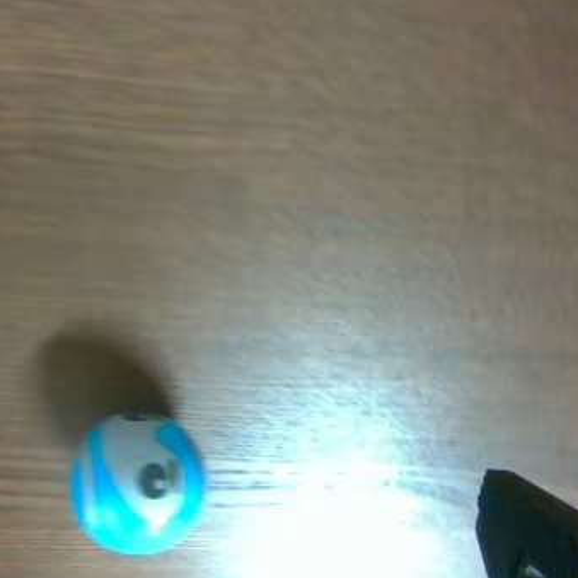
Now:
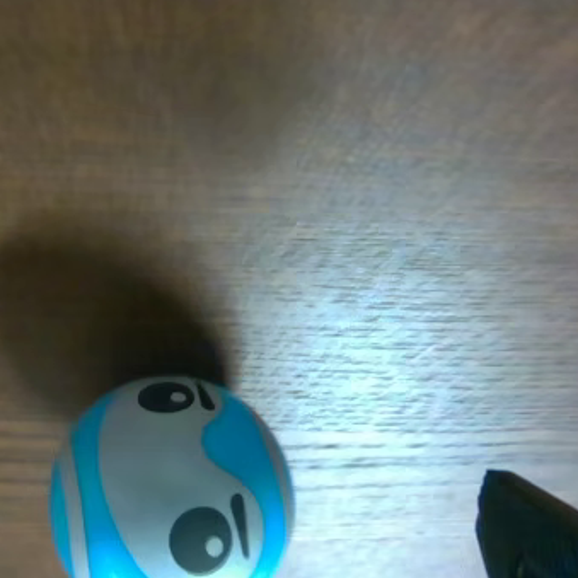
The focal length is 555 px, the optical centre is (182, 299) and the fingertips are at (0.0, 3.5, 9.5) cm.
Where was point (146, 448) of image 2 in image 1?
[125, 438]
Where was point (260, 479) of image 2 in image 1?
[185, 455]
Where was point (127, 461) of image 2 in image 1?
[115, 443]
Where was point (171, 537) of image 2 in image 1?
[135, 479]
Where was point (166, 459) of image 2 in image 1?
[134, 442]
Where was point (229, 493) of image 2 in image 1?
[167, 458]
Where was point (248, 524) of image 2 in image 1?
[177, 473]
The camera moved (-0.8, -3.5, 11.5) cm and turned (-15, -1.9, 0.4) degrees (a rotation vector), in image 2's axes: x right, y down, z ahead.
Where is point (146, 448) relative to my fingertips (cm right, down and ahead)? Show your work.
In image 1: (125, 438)
Lens distortion: small
Without the rotation = (125, 438) rotated by (15, 1.9, -0.4) degrees = (146, 290)
Shift in y = 290 - 448 = -158 px
Pixels from centre = 290 - 299 = -9 px
Depth = (focal length · move down - pixels from centre · move ahead) / shift = (555 · (-3.5) - (-9) · 11.5) / (-158) = (-1942.5 - (-103.5)) / (-158) = -1839 / (-158) = 11.6 cm
Right of the camera = (x - centre x) · depth / focal length = (146 - 182) · 11.6 / 555 = -0.8 cm
Down from the camera = (y - centre y) · depth / focal length = (448 - 299) · 11.6 / 555 = 3.1 cm
Offset = (right, down, depth) - fingertips = (-0.8, 3.1, 11.6) - (0.0, 3.5, 9.5) = (-0.8, -0.4, 2.1) cm
Between the fingers? no
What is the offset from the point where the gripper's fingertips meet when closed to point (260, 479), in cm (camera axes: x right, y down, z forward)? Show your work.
In image 1: (185, 455)
Lens distortion: small
Without the rotation = (185, 455) rotated by (15, 1.9, -0.4) degrees = (204, 306)
Shift in y = 306 - 479 = -173 px
Pixels from centre = 306 - 299 = 7 px
Depth = (focal length · move down - pixels from centre · move ahead) / shift = (555 · (-3.5) - 7 · 11.5) / (-173) = (-1942.5 - 80.5) / (-173) = -2023 / (-173) = 11.7 cm
Right of the camera = (x - centre x) · depth / focal length = (260 - 182) · 11.7 / 555 = 1.6 cm
Down from the camera = (y - centre y) · depth / focal length = (479 - 299) · 11.7 / 555 = 3.8 cm
Offset = (right, down, depth) - fingertips = (1.6, 3.8, 11.7) - (0.0, 3.5, 9.5) = (1.6, 0.3, 2.2) cm
Between the fingers? no
